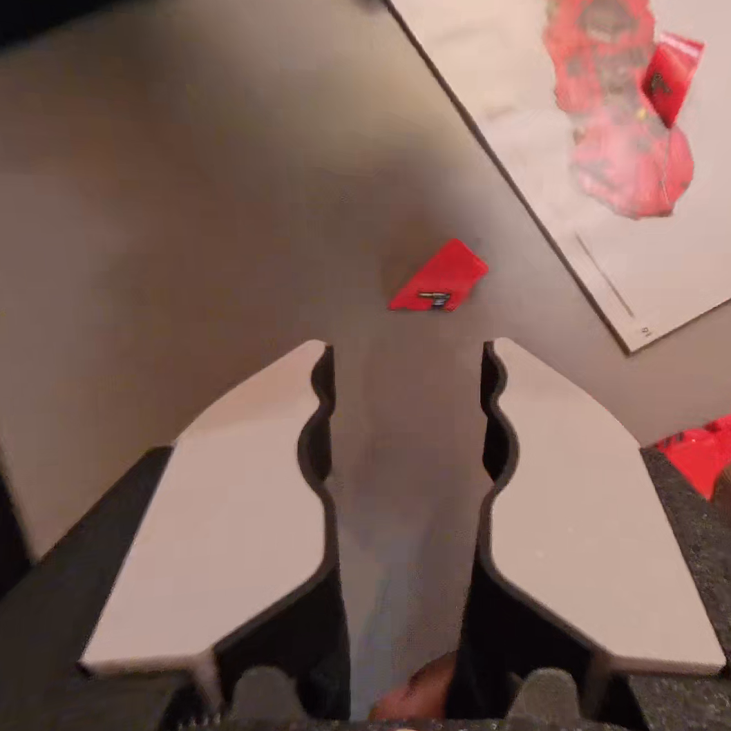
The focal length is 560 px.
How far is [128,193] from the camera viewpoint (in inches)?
8.35

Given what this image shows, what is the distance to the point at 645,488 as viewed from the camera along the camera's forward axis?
0.081 m

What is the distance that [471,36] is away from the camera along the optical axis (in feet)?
0.717

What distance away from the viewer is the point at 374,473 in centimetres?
17.2

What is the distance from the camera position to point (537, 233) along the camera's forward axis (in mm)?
191

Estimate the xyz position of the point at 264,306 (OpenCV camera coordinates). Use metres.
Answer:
(-0.033, -0.020, 0.193)

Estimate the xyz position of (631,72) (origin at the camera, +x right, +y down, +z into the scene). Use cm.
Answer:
(10.2, -11.1, 20.7)

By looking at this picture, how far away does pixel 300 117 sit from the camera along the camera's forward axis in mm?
215

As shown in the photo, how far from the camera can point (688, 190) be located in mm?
190

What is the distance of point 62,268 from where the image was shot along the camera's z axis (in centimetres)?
20.5

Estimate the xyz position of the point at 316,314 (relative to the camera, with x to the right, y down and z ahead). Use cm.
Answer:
(-1.5, -1.7, 19.0)

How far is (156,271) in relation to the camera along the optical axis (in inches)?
7.92
